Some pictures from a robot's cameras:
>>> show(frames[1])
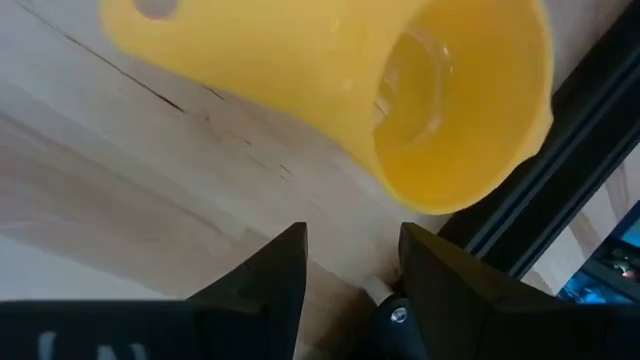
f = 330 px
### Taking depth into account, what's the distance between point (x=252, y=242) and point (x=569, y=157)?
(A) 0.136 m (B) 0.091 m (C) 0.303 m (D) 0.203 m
D

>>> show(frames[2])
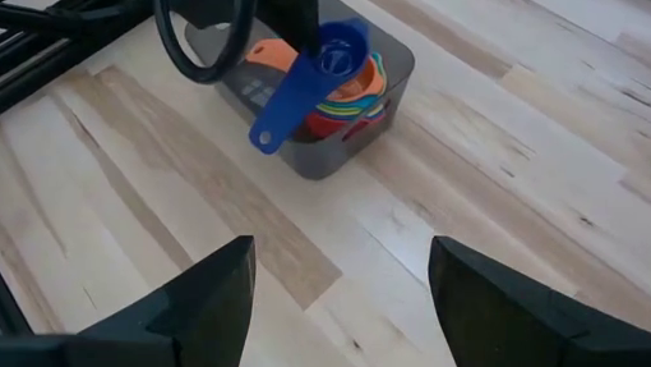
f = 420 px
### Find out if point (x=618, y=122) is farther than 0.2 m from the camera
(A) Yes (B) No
A

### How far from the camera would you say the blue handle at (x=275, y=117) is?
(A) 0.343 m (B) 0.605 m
A

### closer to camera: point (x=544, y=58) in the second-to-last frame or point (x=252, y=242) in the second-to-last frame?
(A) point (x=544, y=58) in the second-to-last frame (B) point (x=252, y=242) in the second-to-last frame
A

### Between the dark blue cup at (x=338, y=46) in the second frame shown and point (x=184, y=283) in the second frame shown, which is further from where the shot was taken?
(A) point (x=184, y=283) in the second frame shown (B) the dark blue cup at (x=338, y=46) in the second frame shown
B

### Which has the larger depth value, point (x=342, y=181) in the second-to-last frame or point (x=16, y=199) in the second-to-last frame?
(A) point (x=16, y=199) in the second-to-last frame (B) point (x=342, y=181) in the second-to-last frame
B

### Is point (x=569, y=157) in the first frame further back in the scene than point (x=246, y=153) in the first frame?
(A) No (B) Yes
B

